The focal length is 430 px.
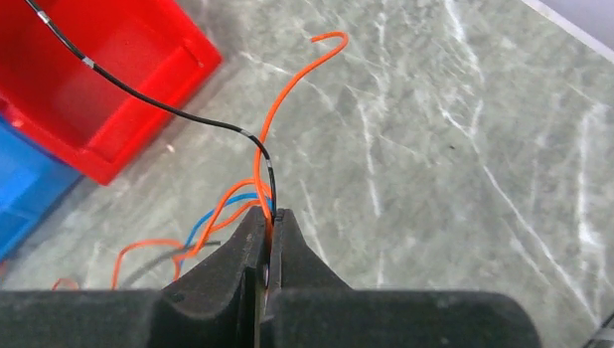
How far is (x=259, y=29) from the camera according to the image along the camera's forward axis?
33.0 cm

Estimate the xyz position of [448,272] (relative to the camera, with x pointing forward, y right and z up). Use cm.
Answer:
(27.8, 8.9, -6.3)

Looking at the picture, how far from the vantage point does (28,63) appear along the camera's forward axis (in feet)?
1.109

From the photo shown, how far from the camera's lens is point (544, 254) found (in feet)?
0.908

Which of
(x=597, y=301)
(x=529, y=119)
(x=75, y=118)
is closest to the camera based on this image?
(x=597, y=301)

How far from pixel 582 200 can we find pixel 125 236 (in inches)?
12.06

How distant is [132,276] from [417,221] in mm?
197

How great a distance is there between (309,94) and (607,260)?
0.717 feet

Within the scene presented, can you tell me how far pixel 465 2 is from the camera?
32.2 centimetres

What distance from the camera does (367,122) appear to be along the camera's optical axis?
1.003ft

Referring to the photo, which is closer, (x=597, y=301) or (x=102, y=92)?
(x=597, y=301)

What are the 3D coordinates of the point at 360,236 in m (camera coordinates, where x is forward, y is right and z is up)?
(0.288, 0.035, -0.041)

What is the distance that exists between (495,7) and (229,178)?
23.2 cm

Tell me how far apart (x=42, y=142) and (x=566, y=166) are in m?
0.331

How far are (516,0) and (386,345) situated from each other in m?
0.354

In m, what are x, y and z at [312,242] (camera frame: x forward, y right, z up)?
(0.289, 0.003, -0.045)

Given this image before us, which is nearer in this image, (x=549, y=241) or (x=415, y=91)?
(x=549, y=241)

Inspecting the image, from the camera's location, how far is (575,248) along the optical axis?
27.6cm

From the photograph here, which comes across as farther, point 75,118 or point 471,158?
point 75,118

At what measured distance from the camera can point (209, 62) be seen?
292 mm

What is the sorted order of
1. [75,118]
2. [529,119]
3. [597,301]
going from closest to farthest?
[597,301]
[529,119]
[75,118]

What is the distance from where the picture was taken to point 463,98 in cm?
30.5

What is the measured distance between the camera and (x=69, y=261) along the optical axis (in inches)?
11.74
